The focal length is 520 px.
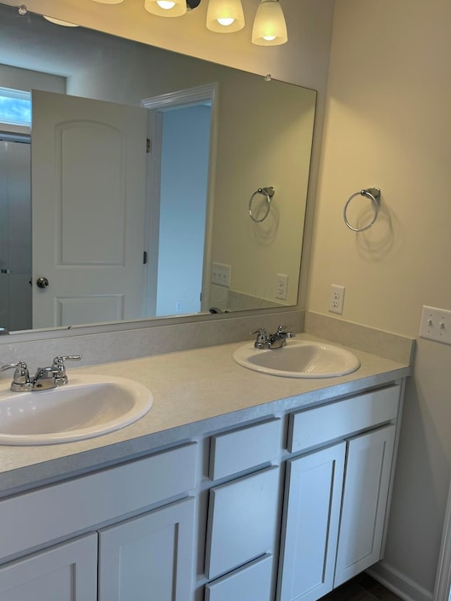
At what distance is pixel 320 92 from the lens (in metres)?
2.17

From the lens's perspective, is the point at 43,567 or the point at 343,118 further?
the point at 343,118

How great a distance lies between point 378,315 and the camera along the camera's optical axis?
2.05 metres

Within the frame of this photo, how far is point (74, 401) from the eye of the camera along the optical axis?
150cm

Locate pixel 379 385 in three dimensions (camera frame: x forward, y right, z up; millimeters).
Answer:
(1891, 560, -309)

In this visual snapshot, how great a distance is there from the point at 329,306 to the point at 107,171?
1.08m

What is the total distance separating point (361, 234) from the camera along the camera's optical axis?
2.10 meters

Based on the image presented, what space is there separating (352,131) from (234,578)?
5.47ft

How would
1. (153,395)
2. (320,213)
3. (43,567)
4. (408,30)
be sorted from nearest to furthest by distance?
(43,567) < (153,395) < (408,30) < (320,213)

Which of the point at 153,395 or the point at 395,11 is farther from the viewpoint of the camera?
the point at 395,11

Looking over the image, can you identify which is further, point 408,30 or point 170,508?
point 408,30

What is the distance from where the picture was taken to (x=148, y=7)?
1.60m

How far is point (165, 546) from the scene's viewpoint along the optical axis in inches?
53.3

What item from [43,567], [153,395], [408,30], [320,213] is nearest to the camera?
[43,567]

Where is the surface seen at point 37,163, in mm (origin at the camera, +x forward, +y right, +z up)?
(1566, -561, 409)

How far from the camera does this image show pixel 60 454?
44.4 inches

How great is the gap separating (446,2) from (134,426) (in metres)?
1.71

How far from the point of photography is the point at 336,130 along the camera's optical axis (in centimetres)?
216

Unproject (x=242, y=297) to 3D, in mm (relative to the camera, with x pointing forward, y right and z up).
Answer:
(2128, 70, 14)

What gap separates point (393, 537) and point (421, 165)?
4.71ft

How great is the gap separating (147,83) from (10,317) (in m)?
0.86

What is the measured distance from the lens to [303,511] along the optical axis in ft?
5.54

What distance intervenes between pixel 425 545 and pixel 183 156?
5.57 ft
